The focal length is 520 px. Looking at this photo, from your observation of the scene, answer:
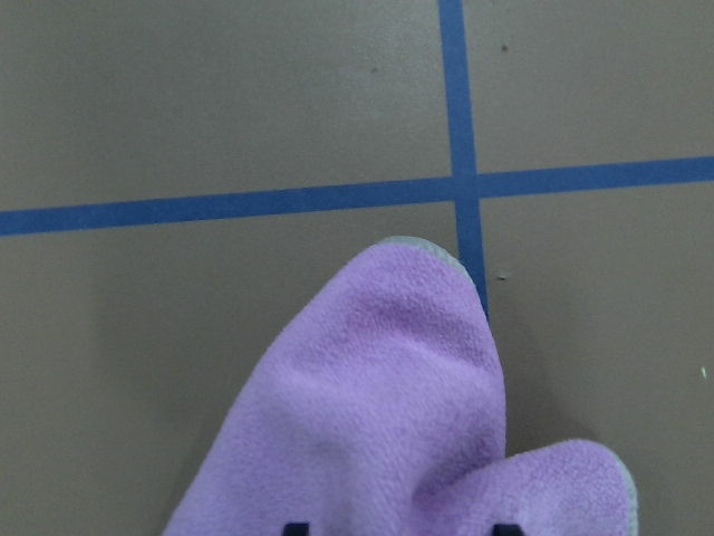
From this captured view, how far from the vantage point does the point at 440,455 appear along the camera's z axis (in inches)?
6.22

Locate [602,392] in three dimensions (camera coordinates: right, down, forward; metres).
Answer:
(0.098, 0.050, 0.206)

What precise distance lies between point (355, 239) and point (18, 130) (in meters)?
0.148

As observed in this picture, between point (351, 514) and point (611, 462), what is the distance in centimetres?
9.1

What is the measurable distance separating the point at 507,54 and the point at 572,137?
1.74 inches

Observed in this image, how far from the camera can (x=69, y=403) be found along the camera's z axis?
20.7 cm

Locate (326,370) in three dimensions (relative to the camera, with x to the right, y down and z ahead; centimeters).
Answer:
(-1.0, 3.4, 16.7)

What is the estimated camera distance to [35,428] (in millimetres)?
207

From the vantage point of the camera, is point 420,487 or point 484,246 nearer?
point 420,487

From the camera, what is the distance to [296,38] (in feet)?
0.707

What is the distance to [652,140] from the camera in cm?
21.1

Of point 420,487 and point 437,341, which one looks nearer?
point 420,487

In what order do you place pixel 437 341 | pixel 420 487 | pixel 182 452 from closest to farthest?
pixel 420 487, pixel 437 341, pixel 182 452

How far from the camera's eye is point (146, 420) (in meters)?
0.207

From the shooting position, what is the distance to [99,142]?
214 mm

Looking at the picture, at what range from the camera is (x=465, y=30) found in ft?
0.705

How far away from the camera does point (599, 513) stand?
163 millimetres

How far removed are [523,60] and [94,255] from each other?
19.4 centimetres

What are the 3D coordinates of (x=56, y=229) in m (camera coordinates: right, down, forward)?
(-0.124, -0.015, 0.212)

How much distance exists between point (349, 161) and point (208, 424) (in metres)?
0.121

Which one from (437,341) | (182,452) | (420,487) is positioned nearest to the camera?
(420,487)
